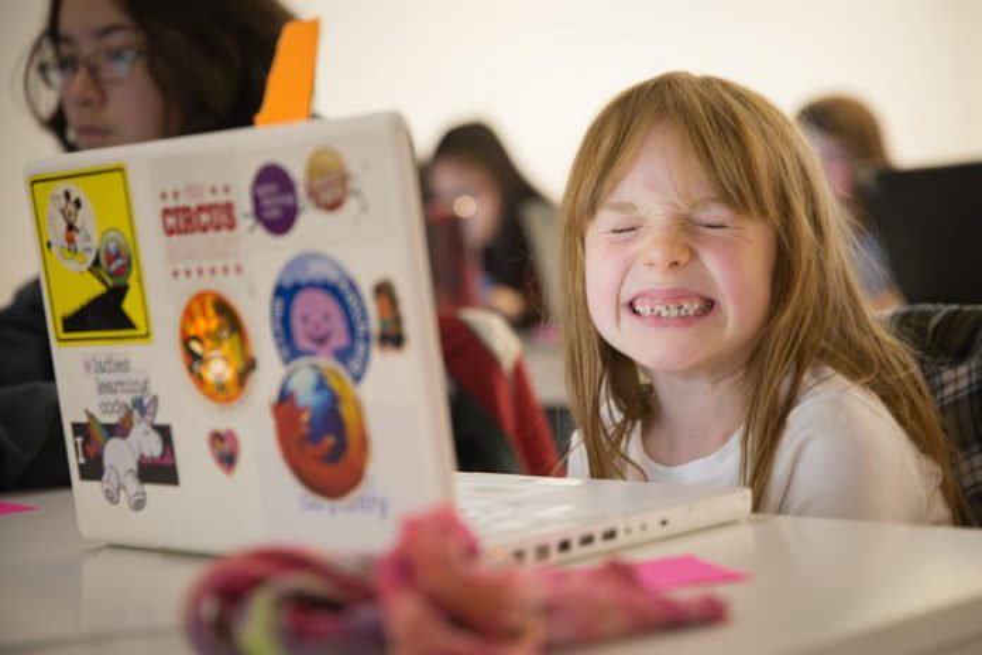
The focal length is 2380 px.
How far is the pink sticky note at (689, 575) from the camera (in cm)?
143.8
